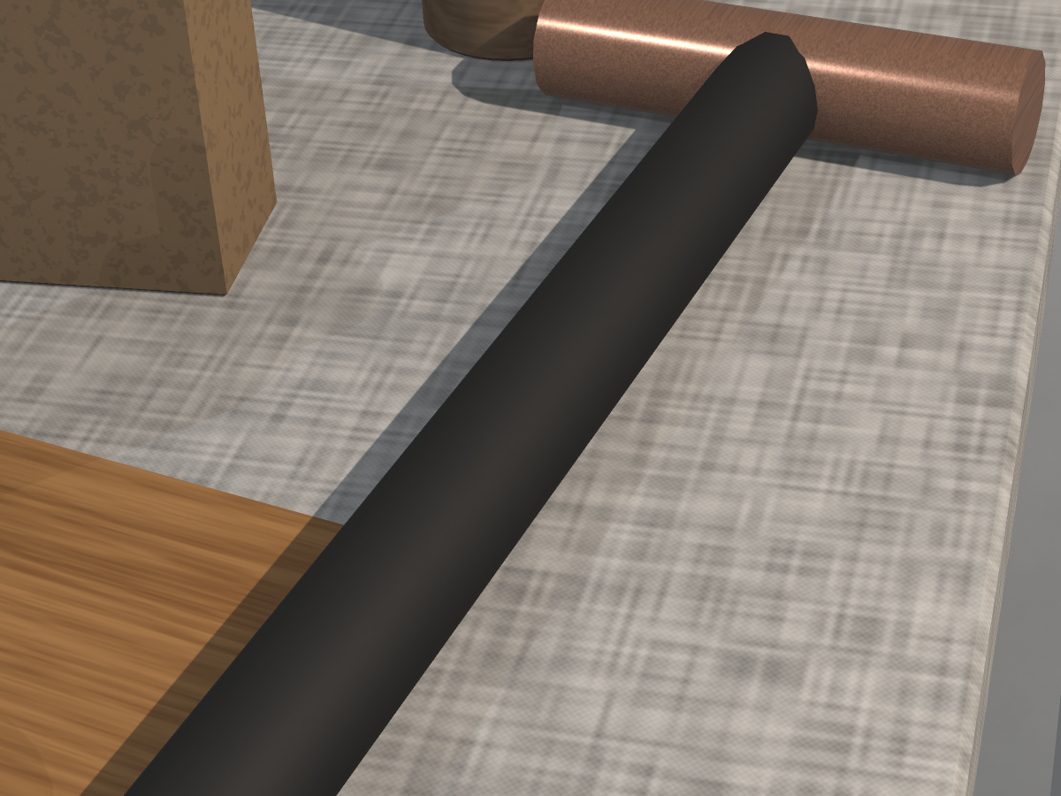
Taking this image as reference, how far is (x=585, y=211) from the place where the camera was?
504mm

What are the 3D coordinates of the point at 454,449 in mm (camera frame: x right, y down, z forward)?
(-13, 9, 393)

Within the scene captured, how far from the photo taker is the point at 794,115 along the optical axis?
497mm

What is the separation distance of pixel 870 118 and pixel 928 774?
0.185 m

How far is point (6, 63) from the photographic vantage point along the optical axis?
1.511 ft

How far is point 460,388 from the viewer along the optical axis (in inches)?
16.20

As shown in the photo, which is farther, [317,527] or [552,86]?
[552,86]

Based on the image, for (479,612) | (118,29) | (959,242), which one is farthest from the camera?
(959,242)

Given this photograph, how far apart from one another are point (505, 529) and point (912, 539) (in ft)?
0.237

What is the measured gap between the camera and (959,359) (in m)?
0.452

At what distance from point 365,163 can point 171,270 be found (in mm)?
63

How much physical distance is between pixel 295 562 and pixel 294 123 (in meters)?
0.161

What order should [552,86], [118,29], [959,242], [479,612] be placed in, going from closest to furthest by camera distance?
[479,612]
[118,29]
[959,242]
[552,86]

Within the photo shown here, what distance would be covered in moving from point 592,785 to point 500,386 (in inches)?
3.04

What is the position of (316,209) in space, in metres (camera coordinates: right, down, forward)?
(-0.046, -0.041, 0.511)

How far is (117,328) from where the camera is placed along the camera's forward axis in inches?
18.74

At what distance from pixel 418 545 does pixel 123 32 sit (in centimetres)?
13.5

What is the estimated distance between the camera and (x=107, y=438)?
0.445 meters

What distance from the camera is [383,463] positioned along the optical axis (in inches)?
17.09

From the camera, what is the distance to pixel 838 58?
1.655 ft

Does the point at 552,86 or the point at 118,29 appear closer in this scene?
the point at 118,29

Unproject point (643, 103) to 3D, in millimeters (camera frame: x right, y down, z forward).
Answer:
(25, -66, 529)

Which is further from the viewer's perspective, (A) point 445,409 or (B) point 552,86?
(B) point 552,86
